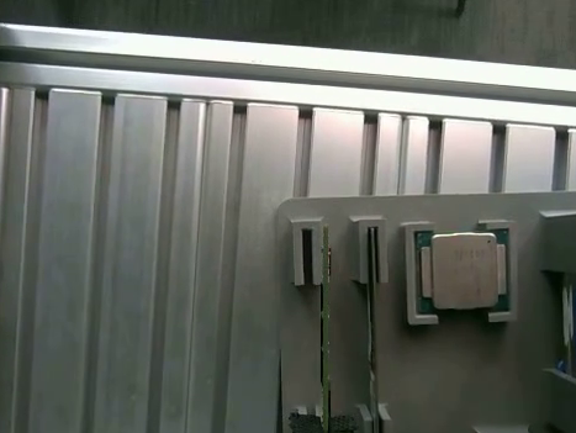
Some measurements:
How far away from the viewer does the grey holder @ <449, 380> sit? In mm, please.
285 millimeters

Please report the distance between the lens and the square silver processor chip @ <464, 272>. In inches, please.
10.8 inches

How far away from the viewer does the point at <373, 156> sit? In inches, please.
11.8 inches

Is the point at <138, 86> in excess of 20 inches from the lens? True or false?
False

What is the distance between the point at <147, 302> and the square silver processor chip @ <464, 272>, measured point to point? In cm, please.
18.7 centimeters

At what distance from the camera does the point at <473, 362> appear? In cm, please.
28.6 centimeters

